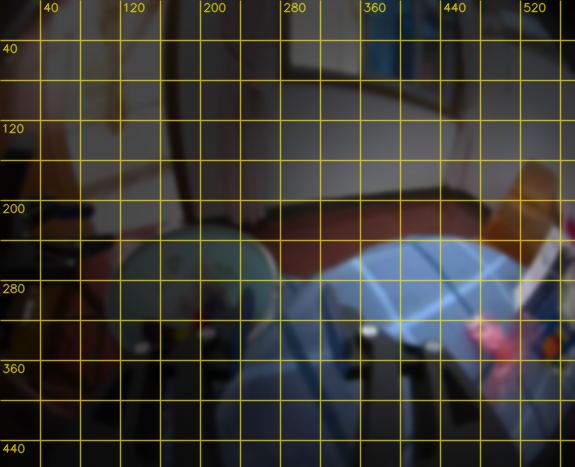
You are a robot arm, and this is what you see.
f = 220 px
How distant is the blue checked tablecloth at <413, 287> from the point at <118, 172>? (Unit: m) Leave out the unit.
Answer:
3.11
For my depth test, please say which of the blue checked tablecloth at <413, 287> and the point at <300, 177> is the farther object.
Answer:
point at <300, 177>
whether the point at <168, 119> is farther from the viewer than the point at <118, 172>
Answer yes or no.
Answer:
No
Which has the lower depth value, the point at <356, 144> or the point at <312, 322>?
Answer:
point at <312, 322>
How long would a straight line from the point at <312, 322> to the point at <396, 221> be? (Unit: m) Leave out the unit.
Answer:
1.59
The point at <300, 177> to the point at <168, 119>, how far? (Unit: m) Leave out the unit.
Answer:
0.83
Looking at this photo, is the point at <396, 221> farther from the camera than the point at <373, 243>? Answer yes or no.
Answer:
Yes
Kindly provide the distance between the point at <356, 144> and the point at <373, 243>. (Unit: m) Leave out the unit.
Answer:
0.66
